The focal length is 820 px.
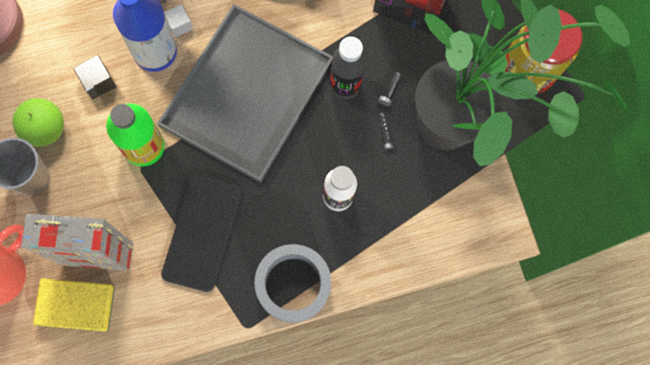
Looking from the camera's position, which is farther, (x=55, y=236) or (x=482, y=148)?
(x=55, y=236)

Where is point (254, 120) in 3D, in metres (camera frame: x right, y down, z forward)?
(-0.103, -0.091, 1.194)

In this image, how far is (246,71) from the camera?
121.1 cm

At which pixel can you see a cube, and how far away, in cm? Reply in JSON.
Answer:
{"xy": [178, 20], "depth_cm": 119.8}

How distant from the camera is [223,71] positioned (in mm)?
1210

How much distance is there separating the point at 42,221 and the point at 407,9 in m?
0.59

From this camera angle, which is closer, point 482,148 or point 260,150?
point 482,148

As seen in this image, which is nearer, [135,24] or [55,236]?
[55,236]

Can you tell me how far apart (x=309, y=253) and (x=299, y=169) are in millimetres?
138

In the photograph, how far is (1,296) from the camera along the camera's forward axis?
1.09 m

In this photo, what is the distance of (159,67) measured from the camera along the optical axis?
1.20m

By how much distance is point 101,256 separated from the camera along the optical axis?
39.66 inches

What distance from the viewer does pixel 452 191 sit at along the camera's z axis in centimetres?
118.2

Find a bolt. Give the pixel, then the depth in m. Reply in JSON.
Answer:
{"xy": [385, 132], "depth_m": 1.189}

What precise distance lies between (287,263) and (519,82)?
1.332 ft

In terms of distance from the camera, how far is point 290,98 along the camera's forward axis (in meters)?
1.20

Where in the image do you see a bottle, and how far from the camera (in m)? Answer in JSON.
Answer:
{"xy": [135, 134], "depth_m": 1.066}

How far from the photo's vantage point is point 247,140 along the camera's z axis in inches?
46.72

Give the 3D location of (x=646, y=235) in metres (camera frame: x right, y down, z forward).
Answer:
(0.766, 0.127, 1.945)

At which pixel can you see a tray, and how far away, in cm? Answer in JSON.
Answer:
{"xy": [246, 93], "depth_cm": 120.4}

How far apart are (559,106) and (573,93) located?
28.6 centimetres
